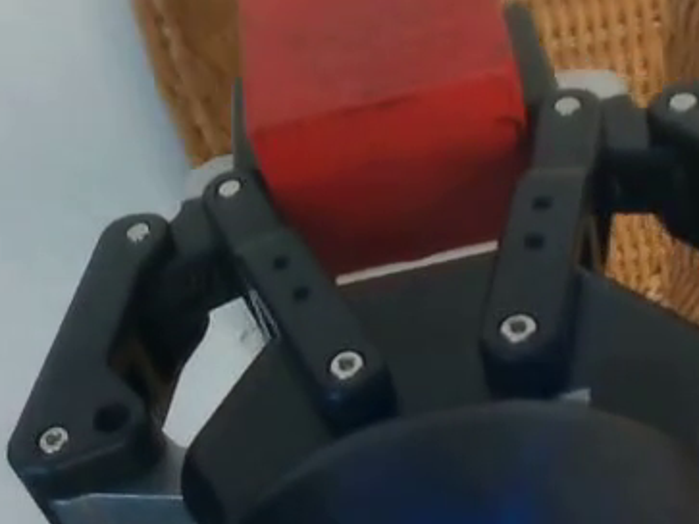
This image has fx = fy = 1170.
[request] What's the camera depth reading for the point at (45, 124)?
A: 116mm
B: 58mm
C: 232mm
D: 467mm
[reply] D
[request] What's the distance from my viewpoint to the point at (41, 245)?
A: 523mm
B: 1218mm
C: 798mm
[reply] A
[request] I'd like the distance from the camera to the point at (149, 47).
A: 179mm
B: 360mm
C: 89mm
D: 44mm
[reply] B
